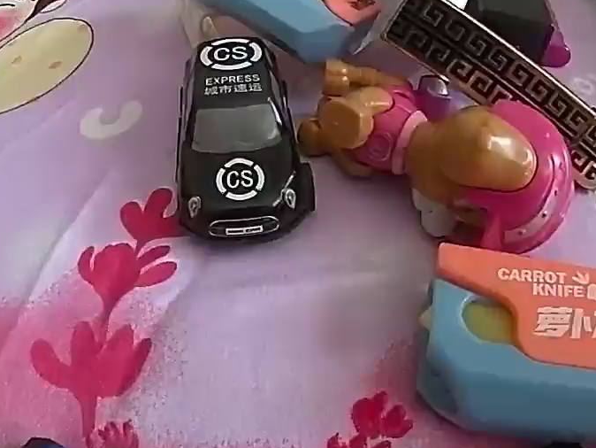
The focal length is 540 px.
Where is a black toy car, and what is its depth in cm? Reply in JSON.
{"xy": [247, 181], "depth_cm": 12.6}
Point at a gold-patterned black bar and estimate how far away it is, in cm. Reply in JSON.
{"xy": [428, 28], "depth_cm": 13.5}
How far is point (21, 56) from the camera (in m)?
0.196
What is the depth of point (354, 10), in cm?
14.9
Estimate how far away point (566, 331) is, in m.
0.099
